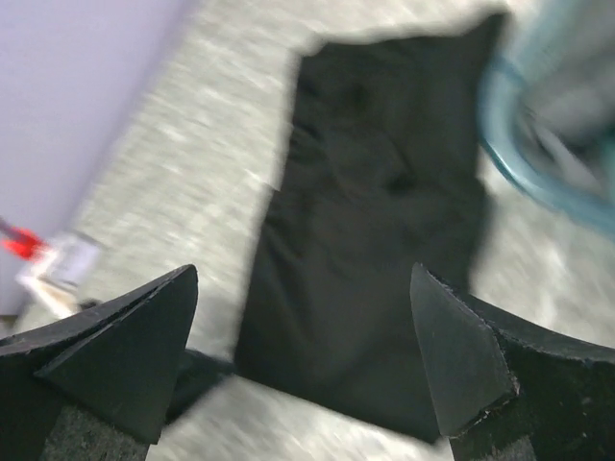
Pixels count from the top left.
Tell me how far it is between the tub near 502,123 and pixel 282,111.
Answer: 27.0 cm
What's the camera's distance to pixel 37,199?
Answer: 57.1 cm
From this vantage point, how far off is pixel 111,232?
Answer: 54.0 cm
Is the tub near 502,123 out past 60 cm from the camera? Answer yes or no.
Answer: No
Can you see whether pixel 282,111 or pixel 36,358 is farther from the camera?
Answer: Pixel 282,111
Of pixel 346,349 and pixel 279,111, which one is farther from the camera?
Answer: Pixel 279,111
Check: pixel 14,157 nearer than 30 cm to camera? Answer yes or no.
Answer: No
